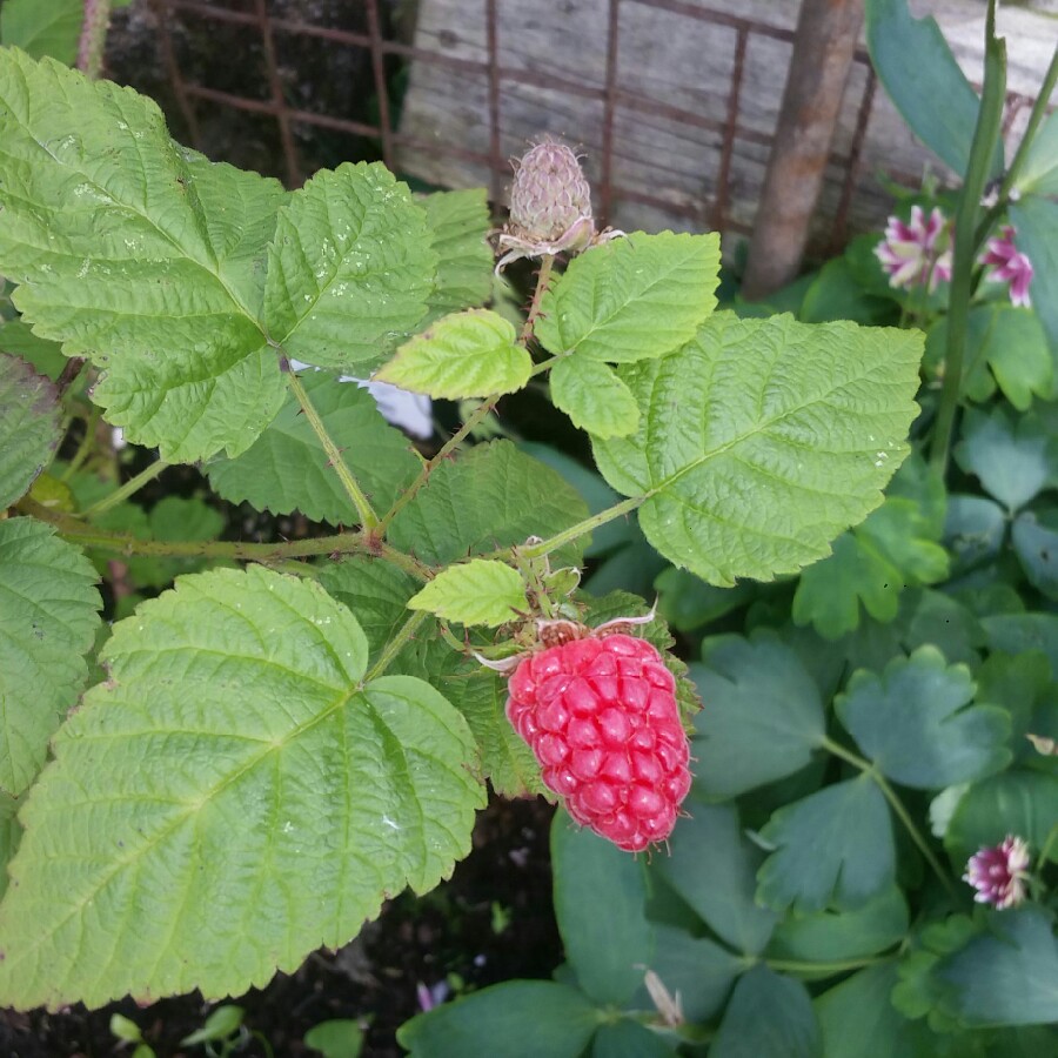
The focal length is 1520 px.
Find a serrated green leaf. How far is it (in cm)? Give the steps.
Pixel: (764, 440)
Opposite edges: (640, 508), (919, 355)
Apparent span = √((919 − 640)² + (508 − 355)²) = 318 px
True span ≈ 5.0 cm
Distance = focal length × true span / apparent span = 1520 × 5.0 / 318 = 23.9 cm
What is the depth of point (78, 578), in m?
0.244
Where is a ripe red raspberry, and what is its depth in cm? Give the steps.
Pixel: (605, 734)
Opposite edges: (561, 644), (660, 839)
Apparent span = √((660 − 561)² + (839 − 644)²) = 219 px
True span ≈ 3.1 cm
Distance = focal length × true span / apparent span = 1520 × 3.1 / 219 = 21.5 cm
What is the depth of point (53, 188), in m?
0.225
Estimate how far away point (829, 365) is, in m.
0.234
